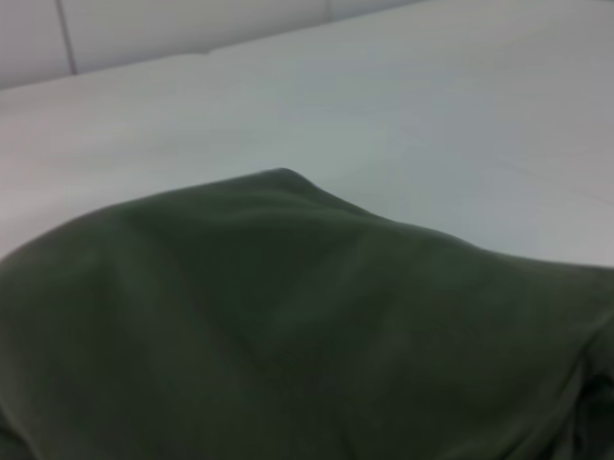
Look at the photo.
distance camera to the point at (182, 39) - 80 centimeters
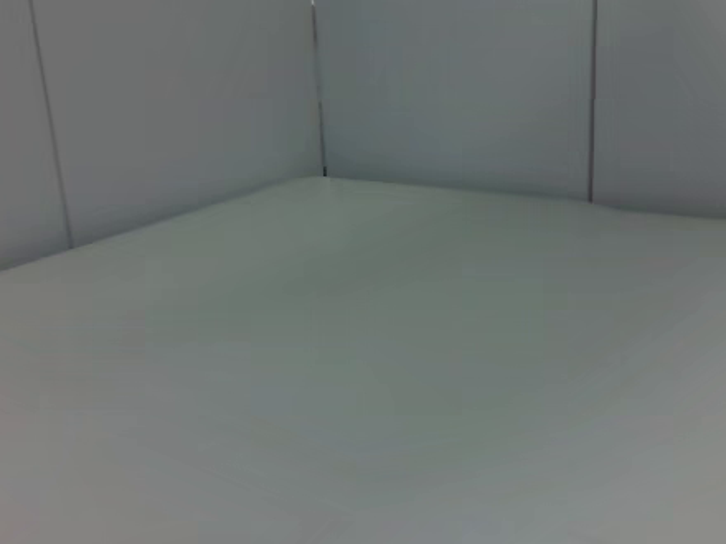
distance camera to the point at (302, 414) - 61 centimeters
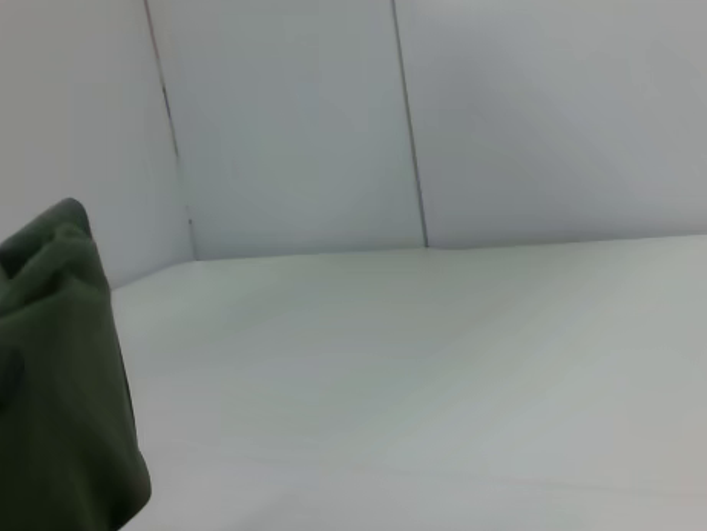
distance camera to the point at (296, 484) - 54 centimeters
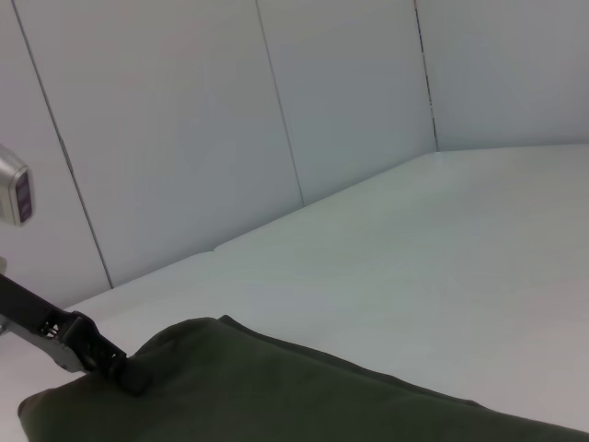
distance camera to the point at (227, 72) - 93 centimeters
